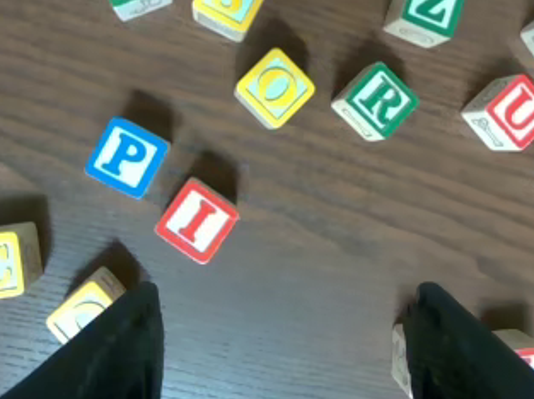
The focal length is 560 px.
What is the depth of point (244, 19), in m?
0.274
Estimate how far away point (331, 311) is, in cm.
30.3
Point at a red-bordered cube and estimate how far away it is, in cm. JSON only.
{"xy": [198, 220], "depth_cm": 26.6}
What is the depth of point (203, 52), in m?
0.300
